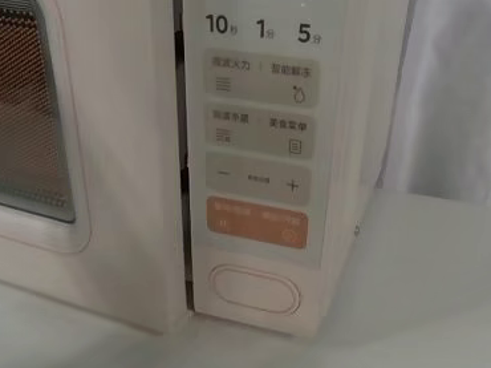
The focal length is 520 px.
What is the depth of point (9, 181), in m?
0.339
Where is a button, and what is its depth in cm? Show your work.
Position in the image: (242, 287)
Edge pixels: (210, 280), (301, 300)
Apparent size = sqrt((301 - 210)**2 + (300 - 280)**2) = 93 px
Real size ~ 5.7 cm
Distance = focal length * real size / apparent size = 520 * 5.7 / 93 = 31.9 cm
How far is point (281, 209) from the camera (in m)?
0.283
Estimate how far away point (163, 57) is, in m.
0.258
